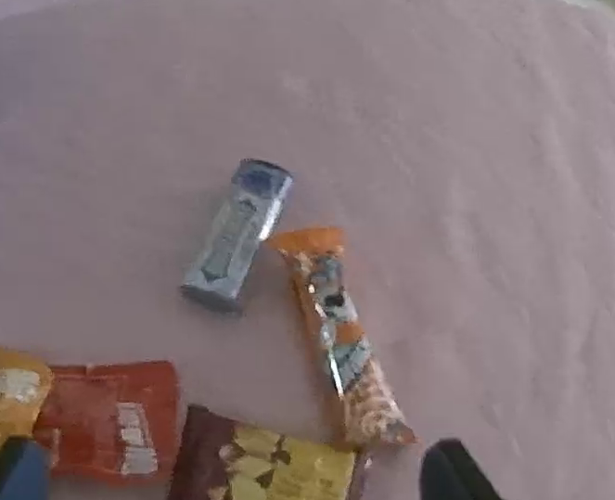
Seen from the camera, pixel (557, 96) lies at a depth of 0.381m.
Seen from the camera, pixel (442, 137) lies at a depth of 0.347m.
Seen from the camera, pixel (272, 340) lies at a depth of 0.268m.
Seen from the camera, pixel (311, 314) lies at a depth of 0.258m.
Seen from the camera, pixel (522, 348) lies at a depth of 0.277m.
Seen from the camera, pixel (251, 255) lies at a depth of 0.272m.
